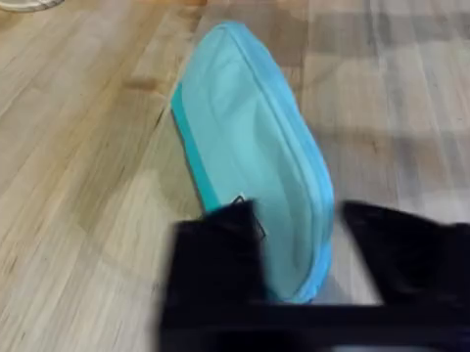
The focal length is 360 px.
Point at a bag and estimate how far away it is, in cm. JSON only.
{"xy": [255, 157], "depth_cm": 23.3}
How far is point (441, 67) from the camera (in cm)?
44.3
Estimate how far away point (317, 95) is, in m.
0.388
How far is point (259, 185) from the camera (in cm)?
23.2
